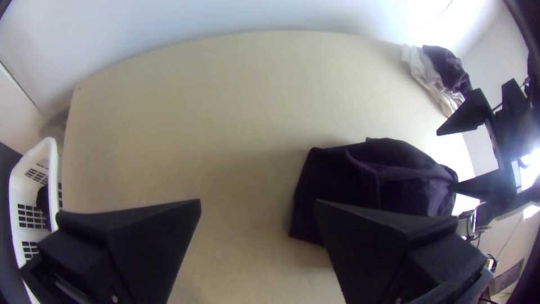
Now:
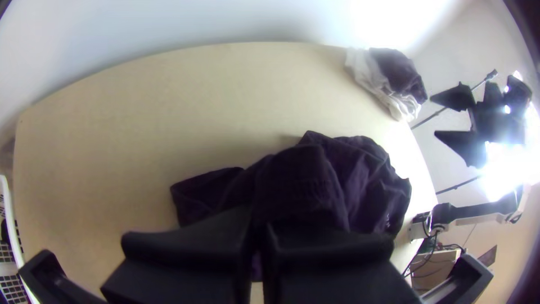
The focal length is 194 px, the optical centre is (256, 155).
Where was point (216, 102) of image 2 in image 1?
[294, 79]
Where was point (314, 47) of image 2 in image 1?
[373, 41]
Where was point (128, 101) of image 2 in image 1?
[207, 71]
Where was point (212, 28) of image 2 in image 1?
[279, 17]
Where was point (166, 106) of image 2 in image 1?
[246, 78]
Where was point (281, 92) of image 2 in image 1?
[350, 78]
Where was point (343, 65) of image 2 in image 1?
[400, 60]
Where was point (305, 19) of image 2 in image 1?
[362, 15]
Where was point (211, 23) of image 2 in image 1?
[278, 12]
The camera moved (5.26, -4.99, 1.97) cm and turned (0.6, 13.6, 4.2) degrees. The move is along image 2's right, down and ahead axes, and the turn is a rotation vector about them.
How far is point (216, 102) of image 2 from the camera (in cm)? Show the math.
In image 1: (294, 79)
Lens distortion: too large to triangulate
Estimated depth ≈ 35.6 cm
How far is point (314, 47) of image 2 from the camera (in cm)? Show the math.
In image 1: (373, 41)
Lens distortion: too large to triangulate
Estimated depth ≈ 53.9 cm
